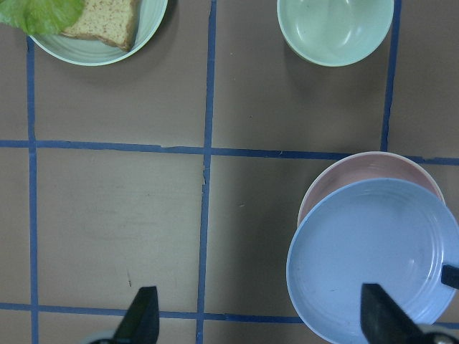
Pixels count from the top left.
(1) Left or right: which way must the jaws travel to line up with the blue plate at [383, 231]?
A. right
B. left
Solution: A
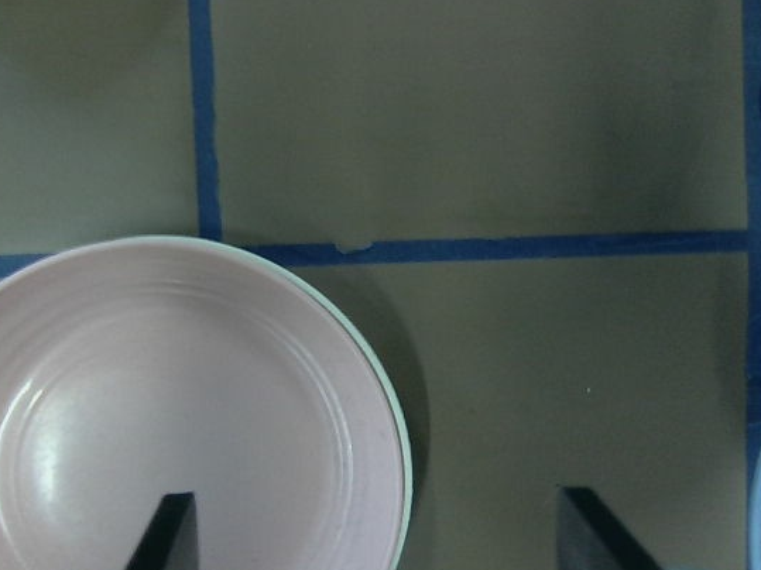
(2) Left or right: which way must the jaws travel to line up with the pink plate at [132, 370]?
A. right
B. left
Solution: B
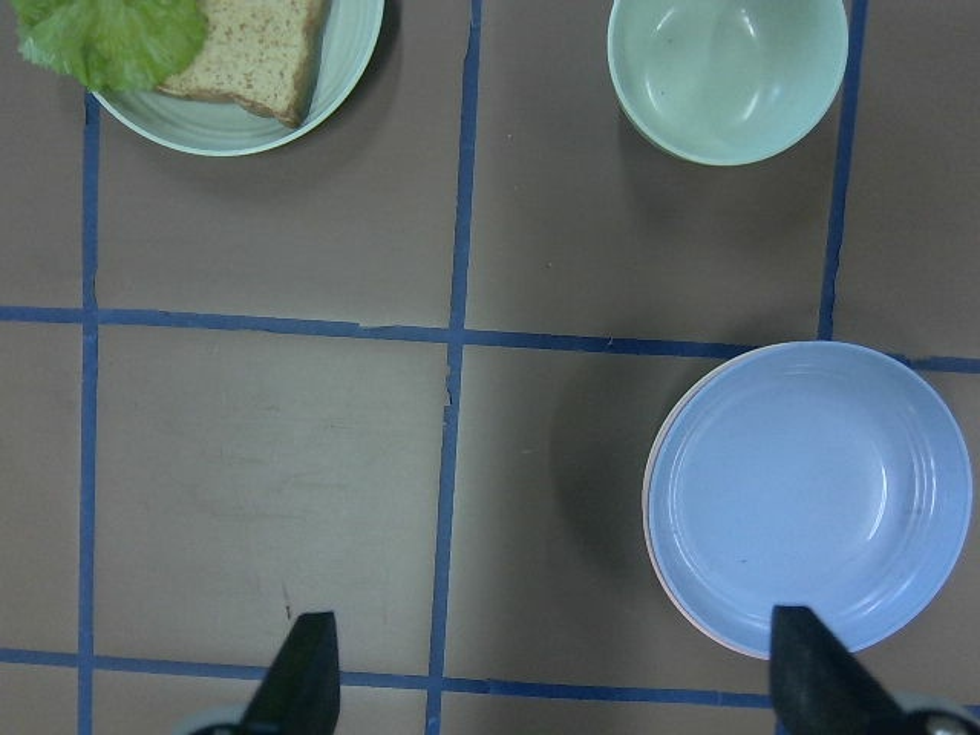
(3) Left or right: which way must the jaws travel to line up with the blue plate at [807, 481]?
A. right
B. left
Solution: A
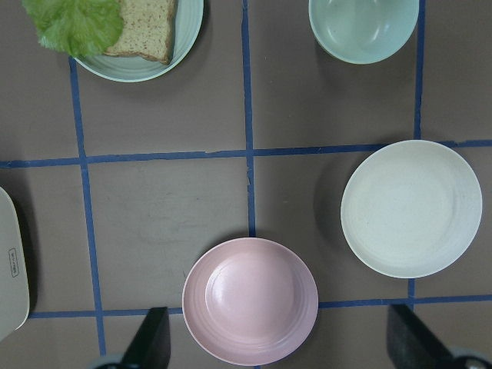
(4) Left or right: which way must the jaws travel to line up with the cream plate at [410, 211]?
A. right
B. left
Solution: A
